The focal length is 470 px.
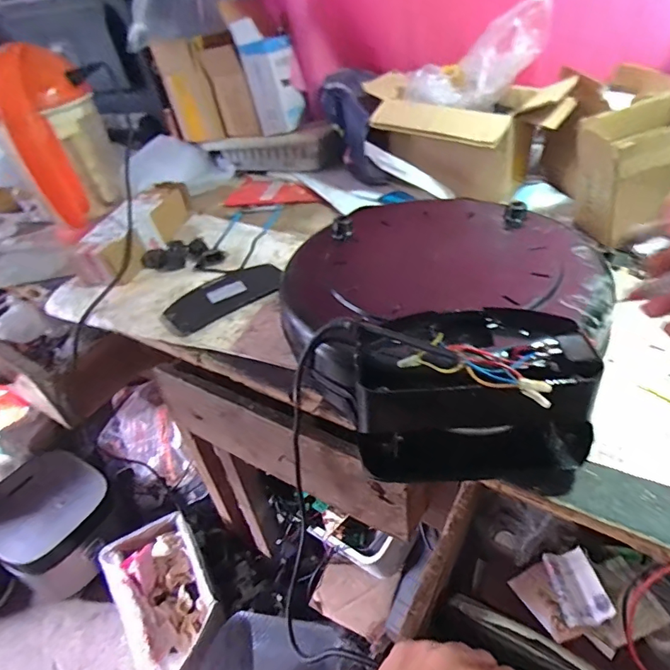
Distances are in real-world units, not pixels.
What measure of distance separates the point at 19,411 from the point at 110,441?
0.447 metres

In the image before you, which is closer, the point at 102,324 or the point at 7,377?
the point at 102,324

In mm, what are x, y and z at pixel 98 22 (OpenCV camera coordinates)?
(-449, -593, 916)

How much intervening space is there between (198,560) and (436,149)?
3.151 ft

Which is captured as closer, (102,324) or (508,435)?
(508,435)

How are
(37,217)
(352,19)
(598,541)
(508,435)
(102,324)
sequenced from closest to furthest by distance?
(508,435)
(598,541)
(102,324)
(352,19)
(37,217)

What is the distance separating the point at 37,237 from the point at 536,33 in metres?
0.861

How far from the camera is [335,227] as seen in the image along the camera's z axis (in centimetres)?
54.5

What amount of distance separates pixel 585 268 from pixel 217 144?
2.657 ft

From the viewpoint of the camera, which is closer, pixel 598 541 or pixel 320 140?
pixel 598 541

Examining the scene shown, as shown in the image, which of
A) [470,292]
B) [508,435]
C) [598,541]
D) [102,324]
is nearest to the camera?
[508,435]

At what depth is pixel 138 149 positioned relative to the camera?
997 mm

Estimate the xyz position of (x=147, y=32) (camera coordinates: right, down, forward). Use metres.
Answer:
(-0.349, -0.563, 0.897)

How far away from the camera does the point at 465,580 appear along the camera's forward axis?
49.0cm

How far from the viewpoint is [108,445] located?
4.060 feet

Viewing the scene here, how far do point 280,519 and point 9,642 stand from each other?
0.658 m

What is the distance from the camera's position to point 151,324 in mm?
624

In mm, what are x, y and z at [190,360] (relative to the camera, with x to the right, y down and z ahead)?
(-178, 32, 588)

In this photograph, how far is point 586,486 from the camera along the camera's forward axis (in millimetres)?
385

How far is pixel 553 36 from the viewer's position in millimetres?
726

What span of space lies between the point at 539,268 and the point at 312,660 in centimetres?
93.6

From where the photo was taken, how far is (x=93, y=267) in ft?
2.391

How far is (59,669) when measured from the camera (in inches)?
40.19
